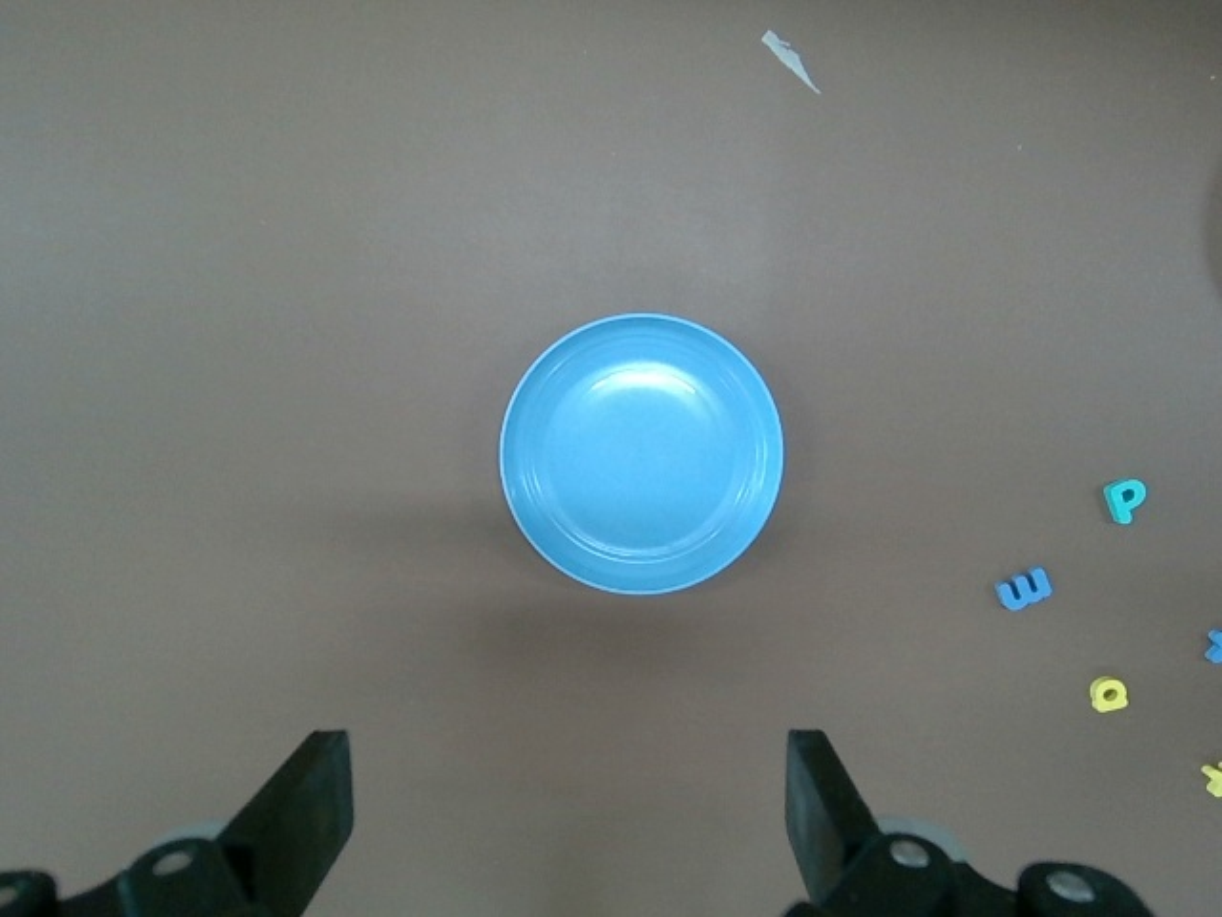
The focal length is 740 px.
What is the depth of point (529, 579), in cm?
54.9
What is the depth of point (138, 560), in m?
0.542
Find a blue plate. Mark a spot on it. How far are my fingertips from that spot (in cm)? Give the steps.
Where the fingertips would meet: pixel (570, 746), depth ≈ 16.4 cm
Blue plate: pixel (642, 449), depth ≈ 53.3 cm
Ahead = object depth − fingertip depth = 53.3 − 16.4 = 36.9 cm
Right of the fingertips ≈ 2.9 cm
Down from the fingertips ≈ -7.4 cm
Distance = √(ahead² + right² + down²) = √(36.9² + 2.9² + (-7.4)²) = 37.7 cm
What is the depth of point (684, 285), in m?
0.523
